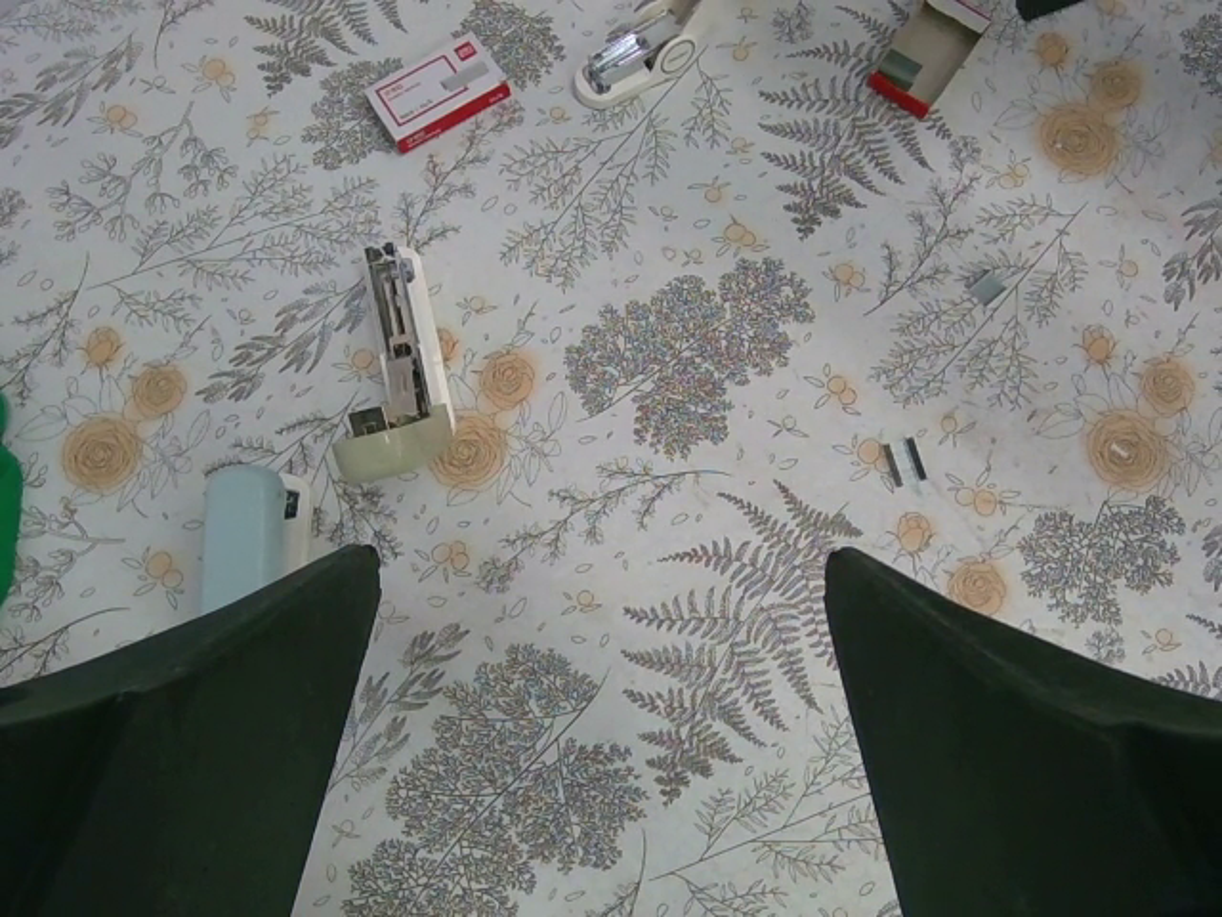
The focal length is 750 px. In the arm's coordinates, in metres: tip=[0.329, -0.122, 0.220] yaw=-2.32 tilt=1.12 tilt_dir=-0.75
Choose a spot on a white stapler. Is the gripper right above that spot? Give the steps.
White stapler: pixel (401, 434)
Where the gripper would land: (603, 614)
Error right in the picture ≈ -0.076 m
Error up in the picture ≈ 0.064 m
Picture right, in the arm's axes = (cos(yaw), sin(yaw)) = (cos(-2.32), sin(-2.32)) = (-0.681, -0.732)
Picture up, in the arm's axes = (-sin(yaw), cos(yaw)) = (0.732, -0.681)
Move = error right × picture right + error up × picture up = -0.076 × (-0.681, -0.732) + 0.064 × (0.732, -0.681) = (0.099, 0.012) m
Goal = tip + move = (0.329, -0.122) + (0.099, 0.012) = (0.428, -0.110) m
Length of the move = √(0.099² + 0.012²) = 0.100 m
Lined up (within 0.02 m)? 0.100 ≥ 0.02, so no
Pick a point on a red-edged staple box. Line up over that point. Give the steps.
Red-edged staple box: pixel (447, 86)
Where the gripper would land: (603, 614)
Error right in the picture ≈ -0.082 m
Error up in the picture ≈ 0.273 m
Picture right, in the arm's axes = (cos(yaw), sin(yaw)) = (cos(-2.32), sin(-2.32)) = (-0.681, -0.732)
Picture up, in the arm's axes = (-sin(yaw), cos(yaw)) = (0.732, -0.681)
Move = error right × picture right + error up × picture up = -0.082 × (-0.681, -0.732) + 0.273 × (0.732, -0.681) = (0.256, -0.126) m
Goal = tip + move = (0.329, -0.122) + (0.256, -0.126) = (0.585, -0.248) m
Length of the move = √(0.256² + (-0.126)²) = 0.285 m
Already lined up (within 0.02 m)? 0.285 ≥ 0.02, so no
